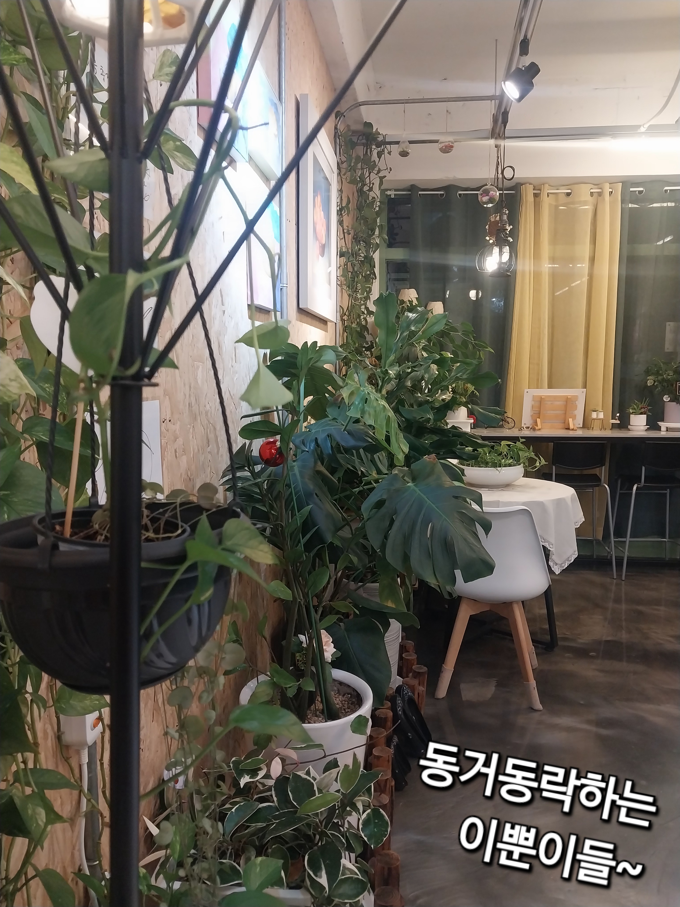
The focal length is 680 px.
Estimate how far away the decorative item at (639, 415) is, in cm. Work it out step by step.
Opposite edges: (638, 400), (638, 431)
Actual span ≈ 21.6 cm
Span in pixels = 431 - 400 = 31 px
Depth = focal length · actual span / span in pixels = 680 · 21.6 / 31 = 473.8 cm
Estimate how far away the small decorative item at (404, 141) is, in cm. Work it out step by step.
Opposite edges: (404, 104), (404, 157)
Actual span ≈ 27.1 cm
Span in pixels = 157 - 104 = 53 px
Depth = focal length · actual span / span in pixels = 680 · 27.1 / 53 = 347.7 cm
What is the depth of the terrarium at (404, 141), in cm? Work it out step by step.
Opposite edges: (405, 104), (398, 155)
Actual span ≈ 26.0 cm
Span in pixels = √((405 - 398)² + (155 - 104)²) = 51 px
Depth = focal length · actual span / span in pixels = 680 · 26.0 / 51 = 346.7 cm
